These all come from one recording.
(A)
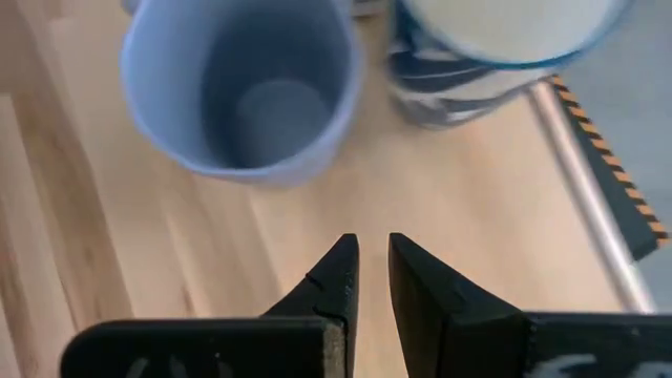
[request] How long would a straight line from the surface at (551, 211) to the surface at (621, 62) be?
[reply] 53.5 inches
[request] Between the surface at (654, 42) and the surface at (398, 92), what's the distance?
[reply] 60.2 inches
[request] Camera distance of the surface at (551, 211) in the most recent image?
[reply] 8.5 inches
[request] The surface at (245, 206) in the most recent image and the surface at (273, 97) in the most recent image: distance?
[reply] 3.5 inches
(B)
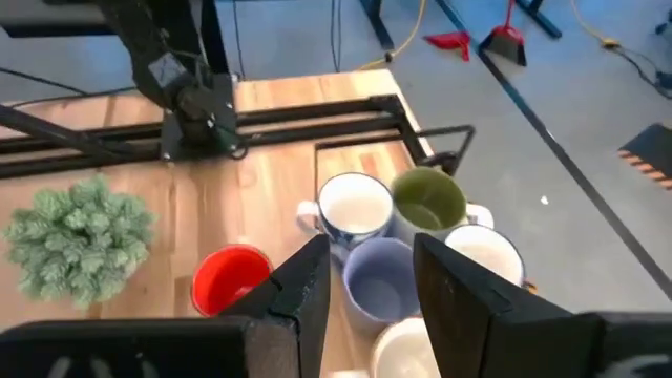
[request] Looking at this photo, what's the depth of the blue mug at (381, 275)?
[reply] 15.4 inches
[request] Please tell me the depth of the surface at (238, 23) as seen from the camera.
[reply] 96.0 inches
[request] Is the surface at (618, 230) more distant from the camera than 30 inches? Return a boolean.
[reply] True
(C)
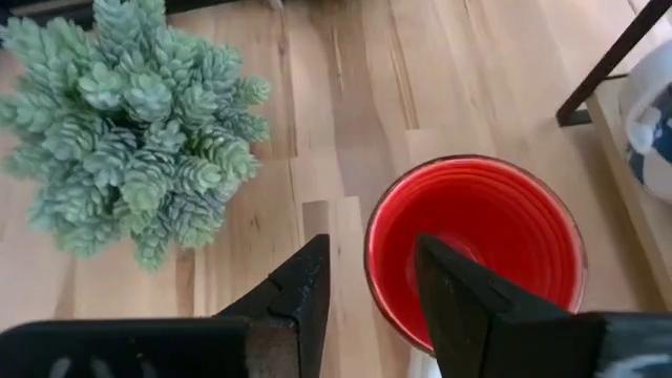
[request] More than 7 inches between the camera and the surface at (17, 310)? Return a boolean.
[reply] True
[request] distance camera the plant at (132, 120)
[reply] 6.6 inches
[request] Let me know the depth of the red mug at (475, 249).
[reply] 7.1 inches
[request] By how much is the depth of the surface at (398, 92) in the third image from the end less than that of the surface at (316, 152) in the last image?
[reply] 3.3 inches
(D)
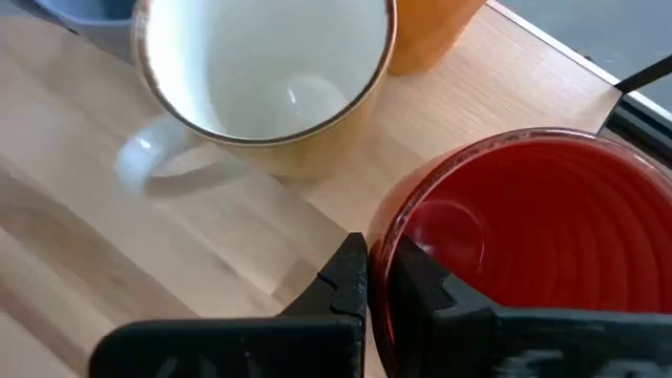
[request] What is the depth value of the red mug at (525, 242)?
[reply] 5.5 inches
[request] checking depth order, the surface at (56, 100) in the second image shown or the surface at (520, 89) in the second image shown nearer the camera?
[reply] The surface at (56, 100) in the second image shown
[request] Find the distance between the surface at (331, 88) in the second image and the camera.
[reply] 28.3 inches
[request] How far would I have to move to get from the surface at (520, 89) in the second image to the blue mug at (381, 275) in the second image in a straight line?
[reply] 91.8 inches
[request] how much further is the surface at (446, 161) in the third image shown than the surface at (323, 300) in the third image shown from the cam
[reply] 2.8 inches
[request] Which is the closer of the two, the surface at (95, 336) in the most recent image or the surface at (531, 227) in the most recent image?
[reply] The surface at (531, 227) in the most recent image
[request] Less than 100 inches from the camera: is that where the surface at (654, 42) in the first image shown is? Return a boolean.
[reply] True
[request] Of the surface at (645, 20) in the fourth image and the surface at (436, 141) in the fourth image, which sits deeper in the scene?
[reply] The surface at (645, 20) in the fourth image
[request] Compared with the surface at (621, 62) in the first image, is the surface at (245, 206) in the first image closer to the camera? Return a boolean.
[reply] True
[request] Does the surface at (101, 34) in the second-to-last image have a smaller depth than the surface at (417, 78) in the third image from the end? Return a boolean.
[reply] True
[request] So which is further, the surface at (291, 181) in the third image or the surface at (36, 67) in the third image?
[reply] The surface at (291, 181) in the third image
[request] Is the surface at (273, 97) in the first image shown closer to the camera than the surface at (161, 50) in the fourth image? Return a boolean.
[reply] False
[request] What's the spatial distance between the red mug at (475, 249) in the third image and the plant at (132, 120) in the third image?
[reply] 7.3 inches
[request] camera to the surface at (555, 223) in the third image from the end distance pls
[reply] 65.0 inches
